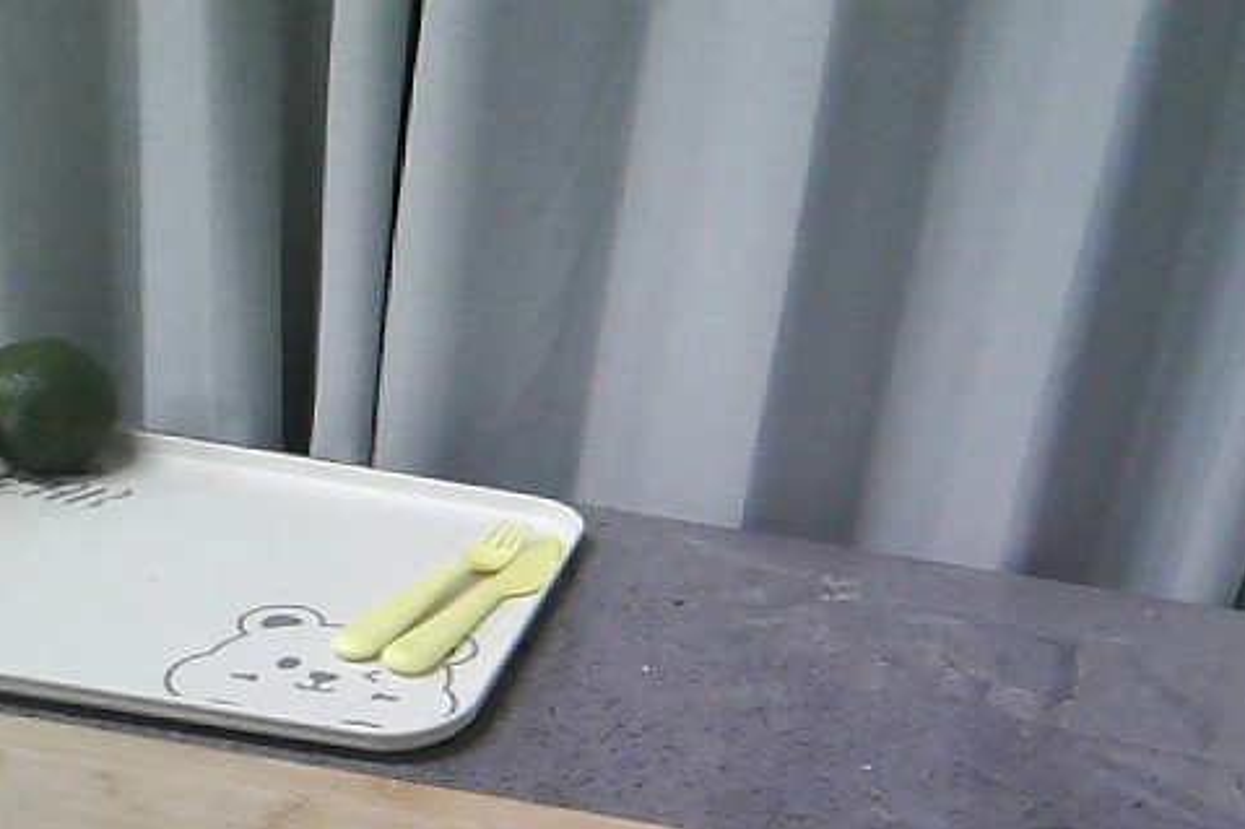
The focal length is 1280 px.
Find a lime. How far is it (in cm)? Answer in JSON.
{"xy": [45, 404], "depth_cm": 64.7}
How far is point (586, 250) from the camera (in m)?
0.756
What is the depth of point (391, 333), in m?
0.737
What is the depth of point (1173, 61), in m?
0.670
